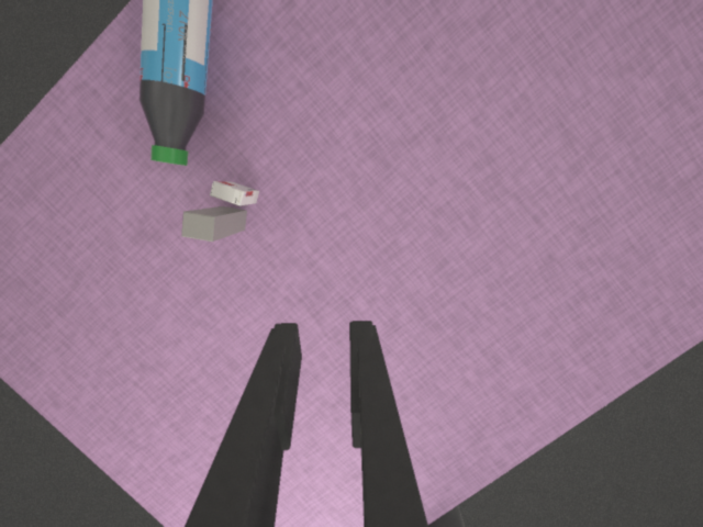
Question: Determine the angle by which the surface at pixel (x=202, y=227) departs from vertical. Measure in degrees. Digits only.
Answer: 90

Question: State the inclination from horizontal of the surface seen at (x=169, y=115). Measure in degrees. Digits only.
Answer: 31

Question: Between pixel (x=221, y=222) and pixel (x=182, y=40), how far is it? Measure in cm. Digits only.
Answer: 14.8

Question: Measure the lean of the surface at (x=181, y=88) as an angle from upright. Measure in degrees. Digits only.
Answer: 49

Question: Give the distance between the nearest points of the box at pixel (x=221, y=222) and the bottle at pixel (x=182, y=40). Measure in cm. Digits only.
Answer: 4.3

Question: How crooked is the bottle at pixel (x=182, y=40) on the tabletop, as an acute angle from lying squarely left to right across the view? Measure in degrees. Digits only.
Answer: 81

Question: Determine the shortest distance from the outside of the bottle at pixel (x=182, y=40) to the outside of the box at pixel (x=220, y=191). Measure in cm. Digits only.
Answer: 3.6

